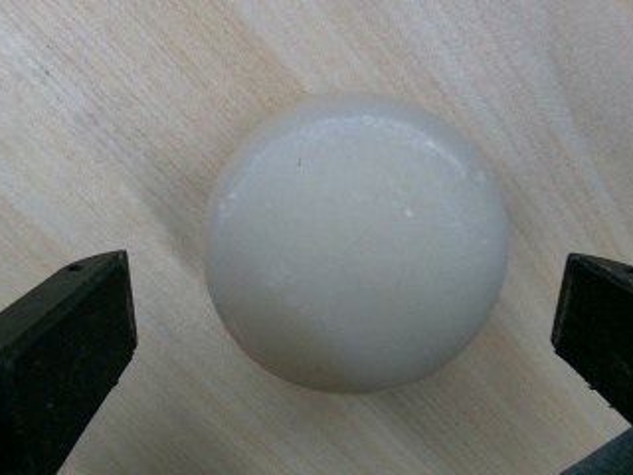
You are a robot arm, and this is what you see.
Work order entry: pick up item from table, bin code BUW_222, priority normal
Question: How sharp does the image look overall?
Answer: Slightly soft and grainy

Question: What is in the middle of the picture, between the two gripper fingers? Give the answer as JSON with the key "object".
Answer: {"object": "smooth, round, off-white object"}

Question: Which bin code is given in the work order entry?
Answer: BUW_222

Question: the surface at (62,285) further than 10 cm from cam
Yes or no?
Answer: No.

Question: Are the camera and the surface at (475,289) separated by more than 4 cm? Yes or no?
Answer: Yes.

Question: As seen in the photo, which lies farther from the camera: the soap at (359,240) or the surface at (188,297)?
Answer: The surface at (188,297).

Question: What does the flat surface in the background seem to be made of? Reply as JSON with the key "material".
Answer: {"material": "wood or a wood-look laminate"}

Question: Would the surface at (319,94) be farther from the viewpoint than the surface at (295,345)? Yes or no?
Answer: Yes.

